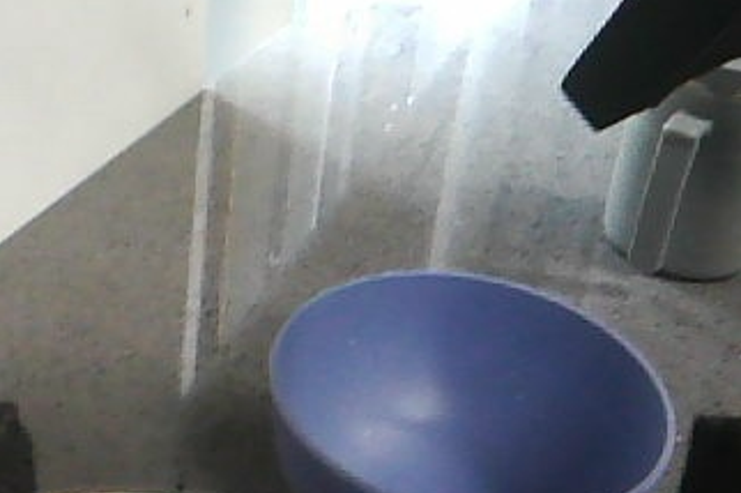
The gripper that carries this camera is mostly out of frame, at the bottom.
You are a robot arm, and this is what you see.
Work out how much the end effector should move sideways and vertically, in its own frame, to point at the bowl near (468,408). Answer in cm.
Right: 4.7 centimeters, then down: 18.6 centimeters

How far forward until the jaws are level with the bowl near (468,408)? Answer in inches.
Around 12.0 inches

